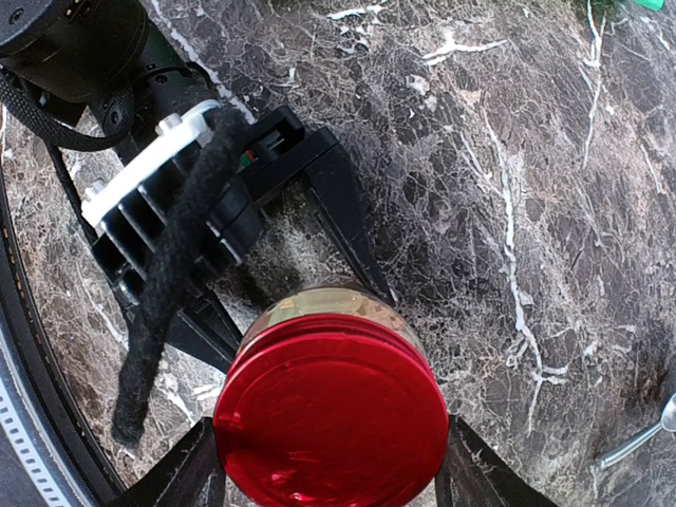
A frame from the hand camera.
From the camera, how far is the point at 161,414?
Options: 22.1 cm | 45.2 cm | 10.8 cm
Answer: 22.1 cm
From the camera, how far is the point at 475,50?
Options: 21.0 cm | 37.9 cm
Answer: 21.0 cm
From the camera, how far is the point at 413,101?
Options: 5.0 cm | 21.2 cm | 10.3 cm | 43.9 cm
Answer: 21.2 cm
